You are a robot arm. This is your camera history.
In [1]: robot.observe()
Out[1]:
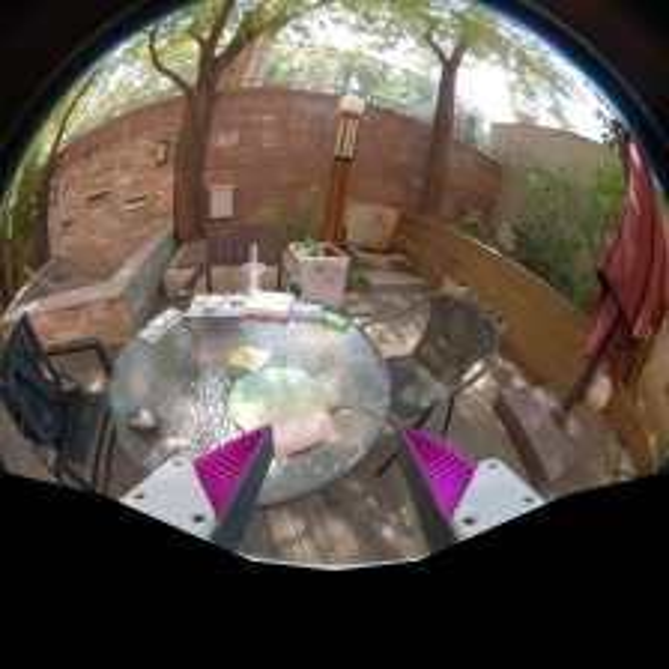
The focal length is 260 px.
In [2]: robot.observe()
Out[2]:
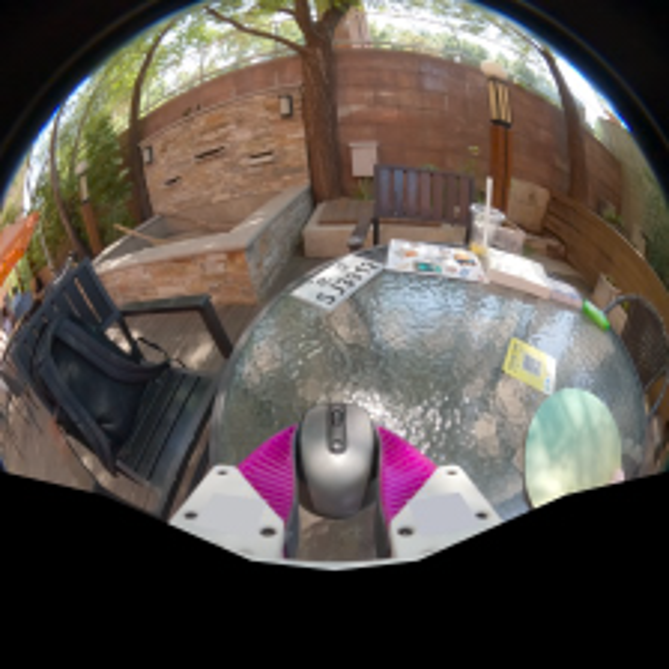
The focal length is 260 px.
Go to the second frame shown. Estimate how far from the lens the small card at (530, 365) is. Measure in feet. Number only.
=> 1.0
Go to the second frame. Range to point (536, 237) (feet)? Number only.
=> 7.6
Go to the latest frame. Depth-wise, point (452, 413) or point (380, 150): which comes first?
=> point (452, 413)
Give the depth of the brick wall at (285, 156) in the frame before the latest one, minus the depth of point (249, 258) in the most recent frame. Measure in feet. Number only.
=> 4.6
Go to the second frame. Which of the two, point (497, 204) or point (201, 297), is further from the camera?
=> point (497, 204)
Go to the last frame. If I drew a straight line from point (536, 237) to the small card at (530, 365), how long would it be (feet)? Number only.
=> 10.5
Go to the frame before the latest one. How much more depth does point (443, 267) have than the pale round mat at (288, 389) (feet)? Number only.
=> 8.1
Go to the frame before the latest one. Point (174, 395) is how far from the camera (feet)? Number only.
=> 1.7
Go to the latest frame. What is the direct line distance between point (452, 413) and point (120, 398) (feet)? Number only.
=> 2.7
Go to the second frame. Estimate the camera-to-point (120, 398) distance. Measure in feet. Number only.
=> 1.8
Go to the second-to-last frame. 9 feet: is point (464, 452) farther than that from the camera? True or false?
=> False
